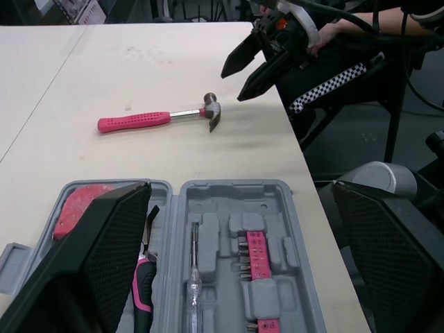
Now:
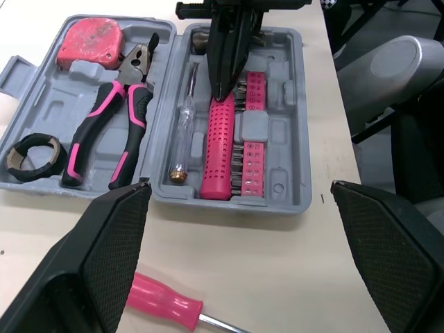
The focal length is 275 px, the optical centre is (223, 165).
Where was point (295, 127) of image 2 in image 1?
[303, 290]
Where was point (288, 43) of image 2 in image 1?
[278, 193]
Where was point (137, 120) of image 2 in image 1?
[143, 304]
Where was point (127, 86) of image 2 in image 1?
hidden
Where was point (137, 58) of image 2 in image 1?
hidden
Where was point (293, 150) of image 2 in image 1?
[305, 318]
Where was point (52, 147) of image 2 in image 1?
out of view
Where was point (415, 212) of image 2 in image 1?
on the gripper
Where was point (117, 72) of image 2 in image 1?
hidden
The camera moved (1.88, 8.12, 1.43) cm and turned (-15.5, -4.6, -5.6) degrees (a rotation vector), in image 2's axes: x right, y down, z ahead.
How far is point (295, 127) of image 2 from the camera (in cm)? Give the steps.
In image 1: (303, 290)
Lens distortion: small
Without the rotation = (303, 290) rotated by (15.5, 4.6, 5.6) degrees = (311, 218)
Disparity in y = 218 - 127 = 91 px
Pixels from centre = 218 - 165 = 53 px
Depth = (focal length * move down - pixels from centre * move ahead) / disparity = (275 * 8.12 - 53 * 1.43) / 91 = (2233 - 75.79) / 91 = 2157.21 / 91 = 23.7 cm
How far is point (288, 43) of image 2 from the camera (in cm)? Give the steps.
In image 1: (278, 193)
Lens distortion: small
Without the rotation = (278, 193) rotated by (15.5, 4.6, 5.6) degrees = (303, 124)
Disparity in y = 124 - 43 = 81 px
Pixels from centre = 124 - 165 = -41 px
Depth = (focal length * move down - pixels from centre * move ahead) / disparity = (275 * 8.12 - (-41) * 1.43) / 81 = (2233 - (-58.63)) / 81 = 2291.63 / 81 = 28.3 cm
